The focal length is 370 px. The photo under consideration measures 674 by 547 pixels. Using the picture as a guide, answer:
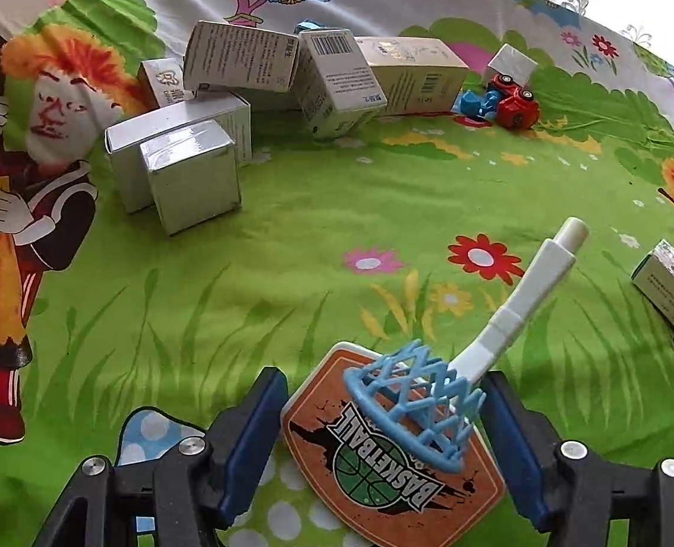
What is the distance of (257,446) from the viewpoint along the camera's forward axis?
0.087 m

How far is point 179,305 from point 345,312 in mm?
71

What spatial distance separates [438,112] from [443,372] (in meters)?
0.264

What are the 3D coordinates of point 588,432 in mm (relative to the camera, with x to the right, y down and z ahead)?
(99, 64, 111)

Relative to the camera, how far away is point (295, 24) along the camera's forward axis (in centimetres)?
29.3

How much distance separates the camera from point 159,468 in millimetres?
67

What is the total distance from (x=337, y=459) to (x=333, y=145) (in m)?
0.196

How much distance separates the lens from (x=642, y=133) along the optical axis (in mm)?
289

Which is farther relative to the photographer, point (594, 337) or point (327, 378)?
point (594, 337)

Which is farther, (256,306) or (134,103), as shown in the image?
(134,103)

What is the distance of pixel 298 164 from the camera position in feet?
0.711

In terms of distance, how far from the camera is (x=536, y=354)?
13.5cm

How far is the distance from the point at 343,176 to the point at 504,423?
6.47 inches

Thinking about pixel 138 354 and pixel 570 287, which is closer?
pixel 138 354

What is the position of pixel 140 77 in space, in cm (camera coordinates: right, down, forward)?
(-14.7, -14.1, 21.1)

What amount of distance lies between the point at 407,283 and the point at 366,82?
0.141 metres

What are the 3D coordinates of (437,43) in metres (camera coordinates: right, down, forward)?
(0.080, -0.200, 0.262)

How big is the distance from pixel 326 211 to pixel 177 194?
0.076 m

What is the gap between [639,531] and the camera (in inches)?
1.74

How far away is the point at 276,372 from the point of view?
0.109 metres

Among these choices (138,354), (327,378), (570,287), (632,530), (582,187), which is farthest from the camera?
(582,187)

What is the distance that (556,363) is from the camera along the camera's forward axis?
0.431 feet

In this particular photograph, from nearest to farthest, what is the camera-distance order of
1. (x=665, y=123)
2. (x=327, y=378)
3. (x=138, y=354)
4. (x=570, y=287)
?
(x=327, y=378) → (x=138, y=354) → (x=570, y=287) → (x=665, y=123)
